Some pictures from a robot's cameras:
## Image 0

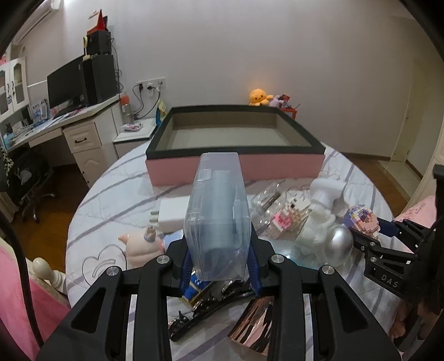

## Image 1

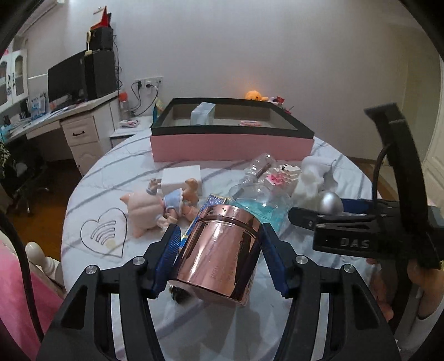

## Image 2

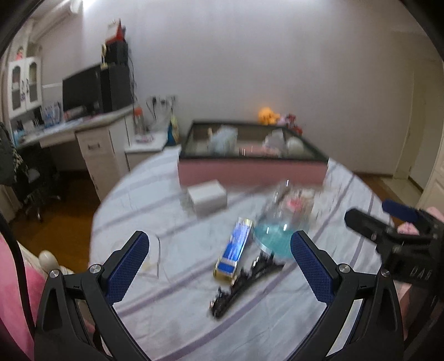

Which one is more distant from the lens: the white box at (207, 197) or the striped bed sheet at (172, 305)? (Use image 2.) It's the white box.
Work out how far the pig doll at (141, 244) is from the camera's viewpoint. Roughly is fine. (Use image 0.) Roughly 5 inches from the viewpoint.
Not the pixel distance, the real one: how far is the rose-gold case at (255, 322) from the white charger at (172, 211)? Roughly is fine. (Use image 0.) My estimate is 5 inches.
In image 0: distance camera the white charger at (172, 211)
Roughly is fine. 7 inches, roughly.
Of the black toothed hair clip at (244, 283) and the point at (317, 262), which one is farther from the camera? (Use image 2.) Looks like the black toothed hair clip at (244, 283).
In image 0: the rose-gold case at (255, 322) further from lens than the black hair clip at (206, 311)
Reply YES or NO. NO
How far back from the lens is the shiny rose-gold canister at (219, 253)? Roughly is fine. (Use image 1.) 3 inches from the camera.
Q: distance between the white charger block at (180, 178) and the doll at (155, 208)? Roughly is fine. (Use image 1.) Estimated: 2 inches.
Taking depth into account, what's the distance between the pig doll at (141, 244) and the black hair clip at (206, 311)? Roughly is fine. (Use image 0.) 3 inches or so.
